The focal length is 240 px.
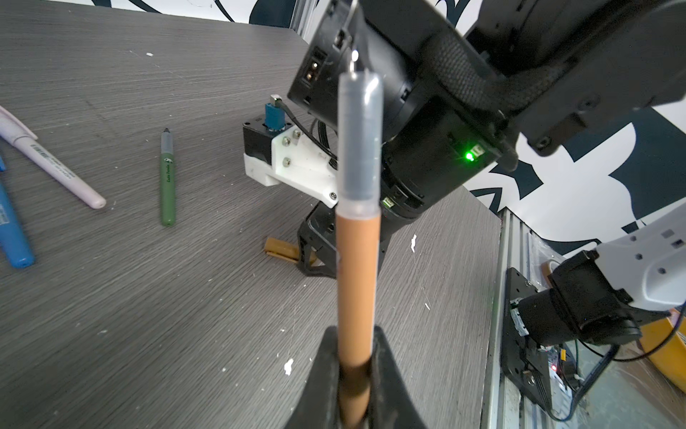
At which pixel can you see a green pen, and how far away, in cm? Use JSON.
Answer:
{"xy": [168, 178], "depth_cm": 24.1}

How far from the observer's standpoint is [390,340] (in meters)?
0.261

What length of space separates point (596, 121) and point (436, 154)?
61 mm

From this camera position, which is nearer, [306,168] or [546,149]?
[546,149]

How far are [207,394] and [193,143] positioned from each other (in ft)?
0.807

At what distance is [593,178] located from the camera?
50.5 cm

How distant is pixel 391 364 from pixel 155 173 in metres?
0.284

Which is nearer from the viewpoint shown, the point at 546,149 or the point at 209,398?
the point at 546,149

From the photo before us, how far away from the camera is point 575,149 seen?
50.2 cm

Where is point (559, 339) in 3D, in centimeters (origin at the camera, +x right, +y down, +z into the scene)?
(28.4, 16.9, 32.4)

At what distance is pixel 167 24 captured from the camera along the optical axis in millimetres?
408

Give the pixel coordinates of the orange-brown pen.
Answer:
(358, 278)

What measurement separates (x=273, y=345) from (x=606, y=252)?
0.367 metres

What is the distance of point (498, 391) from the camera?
0.287 metres

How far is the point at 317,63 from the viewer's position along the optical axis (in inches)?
3.75

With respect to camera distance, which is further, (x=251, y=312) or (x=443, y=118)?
(x=251, y=312)

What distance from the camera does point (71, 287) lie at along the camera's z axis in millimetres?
169

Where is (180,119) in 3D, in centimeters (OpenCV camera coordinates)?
(-21.3, -10.2, 30.2)

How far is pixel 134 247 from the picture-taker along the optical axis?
20.0cm
